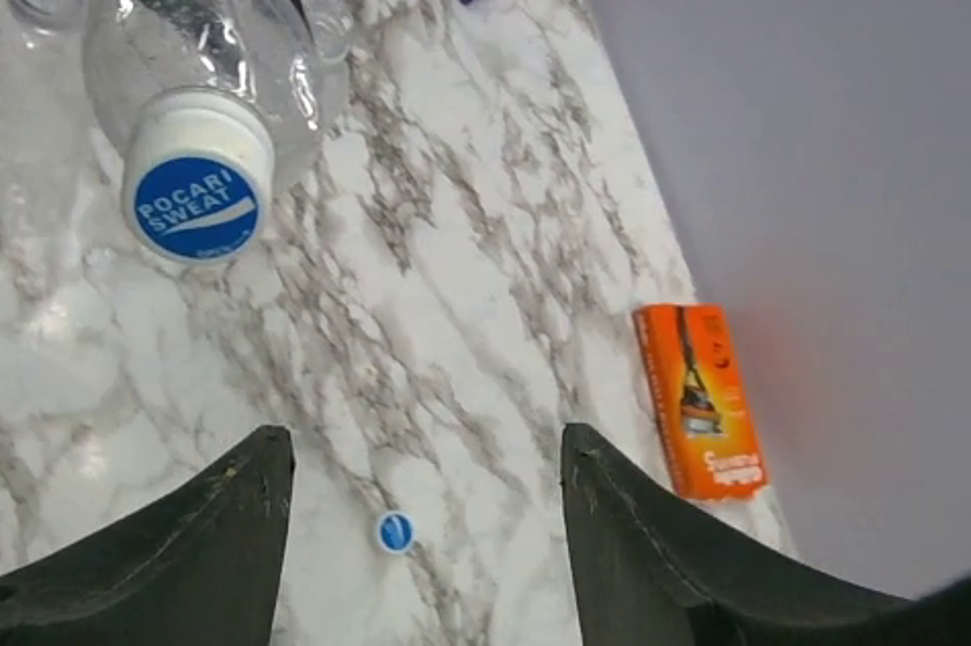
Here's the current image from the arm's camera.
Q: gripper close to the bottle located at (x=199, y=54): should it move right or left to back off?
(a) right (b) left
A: a
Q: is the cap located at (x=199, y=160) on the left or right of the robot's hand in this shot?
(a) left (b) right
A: a
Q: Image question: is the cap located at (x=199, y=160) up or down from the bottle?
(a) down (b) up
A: a
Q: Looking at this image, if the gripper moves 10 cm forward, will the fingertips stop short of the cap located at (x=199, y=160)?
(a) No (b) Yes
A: a
